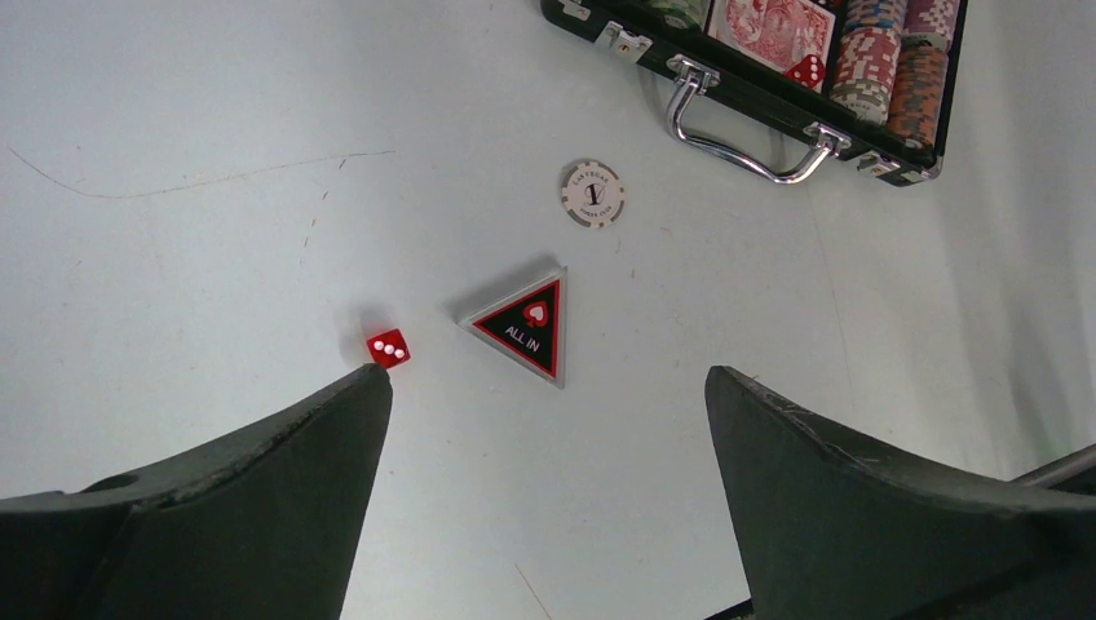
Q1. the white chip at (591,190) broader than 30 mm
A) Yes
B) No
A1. A) Yes

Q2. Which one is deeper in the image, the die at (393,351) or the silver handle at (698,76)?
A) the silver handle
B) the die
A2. A) the silver handle

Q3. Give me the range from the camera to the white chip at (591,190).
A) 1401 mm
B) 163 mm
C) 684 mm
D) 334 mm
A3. D) 334 mm

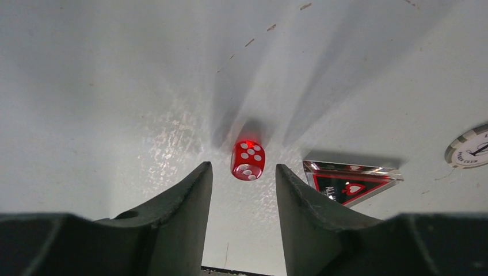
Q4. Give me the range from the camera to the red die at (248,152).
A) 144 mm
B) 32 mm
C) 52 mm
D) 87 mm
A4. A) 144 mm

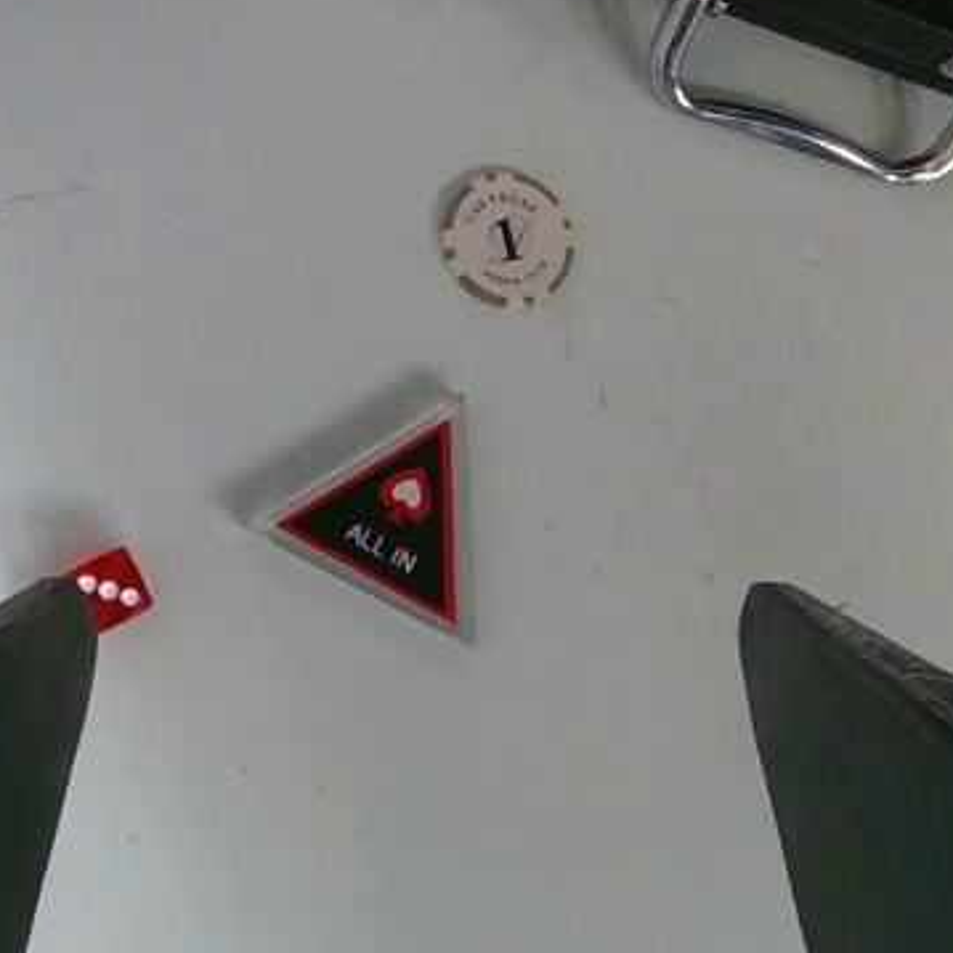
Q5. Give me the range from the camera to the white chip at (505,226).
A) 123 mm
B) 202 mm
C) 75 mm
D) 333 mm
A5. D) 333 mm

